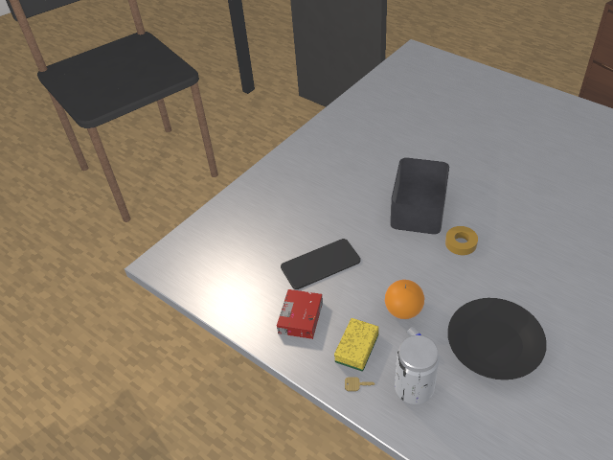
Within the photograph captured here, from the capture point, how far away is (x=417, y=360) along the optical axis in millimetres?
1027

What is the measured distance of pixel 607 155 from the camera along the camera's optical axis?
4.988ft

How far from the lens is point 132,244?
7.578 ft

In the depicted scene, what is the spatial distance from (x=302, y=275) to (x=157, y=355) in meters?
0.854

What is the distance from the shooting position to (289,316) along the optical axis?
3.994 ft

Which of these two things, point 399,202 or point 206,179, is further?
point 206,179

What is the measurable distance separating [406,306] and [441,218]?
0.845ft

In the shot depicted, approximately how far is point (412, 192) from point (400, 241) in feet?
0.521

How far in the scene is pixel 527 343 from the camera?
116.4 centimetres

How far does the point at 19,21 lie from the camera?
2.142m

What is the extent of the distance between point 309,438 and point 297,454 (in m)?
0.056

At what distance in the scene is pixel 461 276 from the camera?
129.3 centimetres

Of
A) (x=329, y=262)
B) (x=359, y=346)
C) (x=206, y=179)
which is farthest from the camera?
(x=206, y=179)

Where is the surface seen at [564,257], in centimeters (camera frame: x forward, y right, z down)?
(130.9, 54.6, 5.8)

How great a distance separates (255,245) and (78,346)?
932 mm

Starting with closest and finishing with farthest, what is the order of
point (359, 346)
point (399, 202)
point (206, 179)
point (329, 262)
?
point (359, 346), point (329, 262), point (399, 202), point (206, 179)

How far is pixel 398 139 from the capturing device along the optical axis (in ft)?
5.292

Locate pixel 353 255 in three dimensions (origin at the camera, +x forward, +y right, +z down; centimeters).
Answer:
(134.2, 10.1, 5.4)

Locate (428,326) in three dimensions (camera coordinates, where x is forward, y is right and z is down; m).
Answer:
(1.215, 0.237, 0.187)

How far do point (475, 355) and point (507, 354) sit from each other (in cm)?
5.9

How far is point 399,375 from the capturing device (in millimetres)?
1061
